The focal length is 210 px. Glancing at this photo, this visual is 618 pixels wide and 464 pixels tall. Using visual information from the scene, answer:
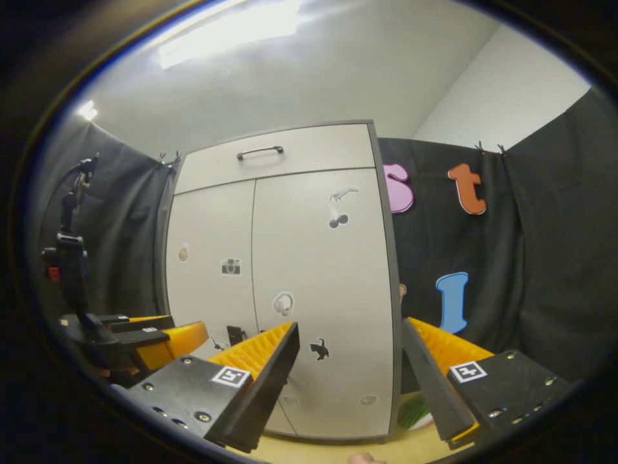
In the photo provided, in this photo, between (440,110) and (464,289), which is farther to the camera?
(440,110)

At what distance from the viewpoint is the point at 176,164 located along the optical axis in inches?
36.06

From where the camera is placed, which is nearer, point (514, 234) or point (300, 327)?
point (300, 327)

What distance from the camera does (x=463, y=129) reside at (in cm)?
107.3

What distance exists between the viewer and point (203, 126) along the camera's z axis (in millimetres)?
1767

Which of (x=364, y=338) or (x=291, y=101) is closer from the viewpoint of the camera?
(x=364, y=338)

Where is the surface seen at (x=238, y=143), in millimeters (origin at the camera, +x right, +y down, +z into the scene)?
(-197, -263, 486)

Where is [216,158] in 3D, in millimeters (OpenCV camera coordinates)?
(-253, -218, 482)

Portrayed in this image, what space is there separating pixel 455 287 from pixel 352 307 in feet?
2.028

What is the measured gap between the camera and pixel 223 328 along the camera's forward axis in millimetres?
357

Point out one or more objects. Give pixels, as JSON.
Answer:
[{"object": "black stand", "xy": [69, 258]}]

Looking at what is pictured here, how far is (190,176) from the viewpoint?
480 mm

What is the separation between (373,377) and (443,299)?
0.561 meters

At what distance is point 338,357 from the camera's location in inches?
12.28

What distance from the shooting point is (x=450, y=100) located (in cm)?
114.1

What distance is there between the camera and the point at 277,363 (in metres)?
0.091

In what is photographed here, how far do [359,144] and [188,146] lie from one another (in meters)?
2.498

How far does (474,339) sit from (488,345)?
0.128m
